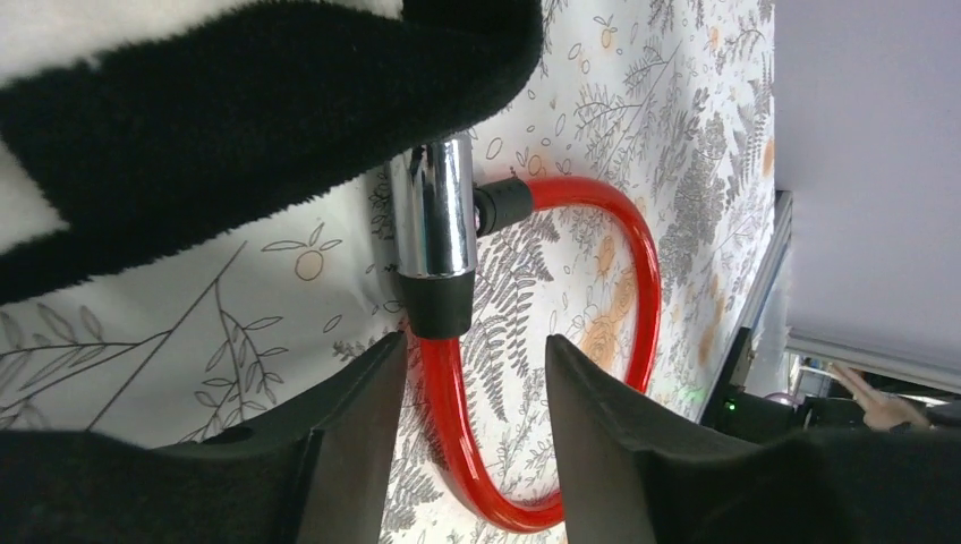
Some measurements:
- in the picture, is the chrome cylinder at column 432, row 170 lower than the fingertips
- No.
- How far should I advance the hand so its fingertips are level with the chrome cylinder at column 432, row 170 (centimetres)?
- ~2.7 centimetres.
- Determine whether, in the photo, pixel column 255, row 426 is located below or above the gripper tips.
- Below.
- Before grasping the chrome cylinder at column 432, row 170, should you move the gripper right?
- No.
